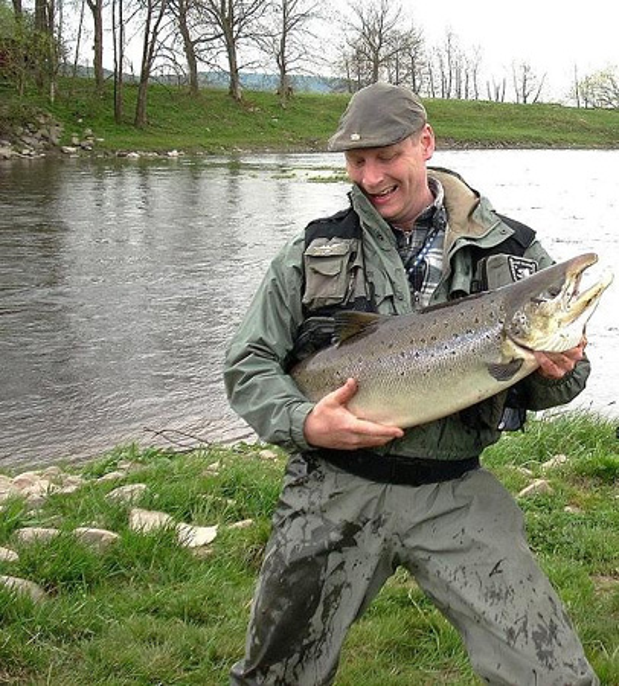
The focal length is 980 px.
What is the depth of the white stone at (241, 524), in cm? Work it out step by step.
Opposite edges: (228, 528), (253, 521)
Actual span: about 13.5 cm
Apparent span = sqrt((253 - 228)^2 + (528 - 521)^2) = 26 px
Depth = focal length * actual span / apparent span = 980 * 13.5 / 26 = 508.8 cm
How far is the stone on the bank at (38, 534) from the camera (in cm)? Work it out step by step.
Opposite edges: (16, 534), (59, 534)
Actual span: about 19.6 cm
Apparent span = 59 - 16 = 43 px
Depth = focal length * actual span / apparent span = 980 * 19.6 / 43 = 446.7 cm
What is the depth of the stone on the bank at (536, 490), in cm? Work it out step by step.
Opposite edges: (516, 496), (552, 489)
Actual span: about 21.2 cm
Apparent span = sqrt((552 - 516)^2 + (496 - 489)^2) = 37 px
Depth = focal length * actual span / apparent span = 980 * 21.2 / 37 = 561.5 cm
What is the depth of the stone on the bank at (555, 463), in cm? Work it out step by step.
Opposite edges: (541, 469), (566, 456)
Actual span: about 18.7 cm
Apparent span = sqrt((566 - 541)^2 + (469 - 456)^2) = 28 px
Depth = focal length * actual span / apparent span = 980 * 18.7 / 28 = 654.5 cm
